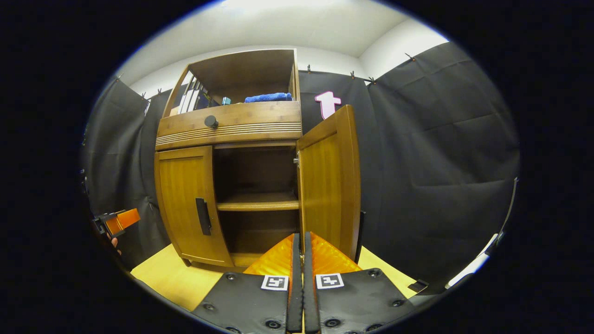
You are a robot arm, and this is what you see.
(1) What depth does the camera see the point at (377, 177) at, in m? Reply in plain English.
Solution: The point at (377, 177) sits about 0.963 metres away.
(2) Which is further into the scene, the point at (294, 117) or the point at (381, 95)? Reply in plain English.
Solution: Farther: the point at (381, 95)
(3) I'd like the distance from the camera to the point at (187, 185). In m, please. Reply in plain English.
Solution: Depth: 0.401 metres.
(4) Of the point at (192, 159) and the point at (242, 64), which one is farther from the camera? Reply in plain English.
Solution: The point at (242, 64) is more distant.
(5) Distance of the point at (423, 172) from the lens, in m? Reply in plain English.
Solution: Estimated at 0.687 metres.
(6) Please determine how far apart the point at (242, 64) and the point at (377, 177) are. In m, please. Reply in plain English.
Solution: 1.226 metres
